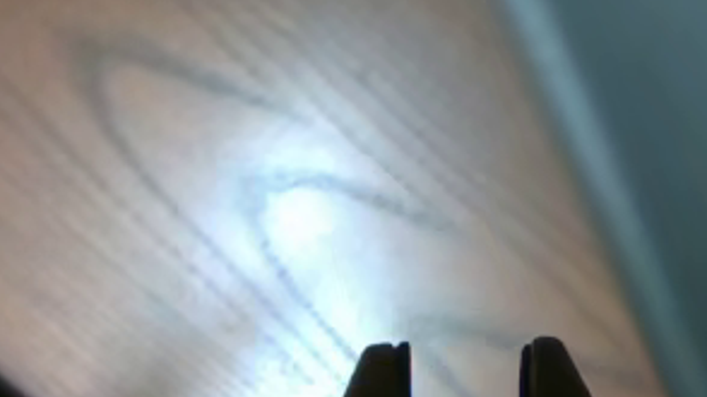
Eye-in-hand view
Q1. What depth does the camera see the surface at (624,208) at? (in cm) Roughly is fine.
A1. approximately 30 centimeters

Q2. Give me the range from the camera to the surface at (501,321). (in cm) Roughly is fine.
A2. approximately 34 centimeters

Q3. Work out how far the surface at (431,102) is from the camera's viewpoint. (in cm) Roughly is fine.
A3. approximately 32 centimeters

Q4. At what distance from the camera does the surface at (645,357) appear? (in cm) Roughly is fine.
A4. approximately 32 centimeters

Q5. What's the range from the camera to the surface at (585,359)? (in cm) Roughly is fine.
A5. approximately 33 centimeters

Q6. Guess how far the surface at (590,338) is from the lens. (in cm) Roughly is fine.
A6. approximately 33 centimeters

Q7. I'd like the distance from the camera to the surface at (277,58). (in cm) Roughly is fine.
A7. approximately 34 centimeters

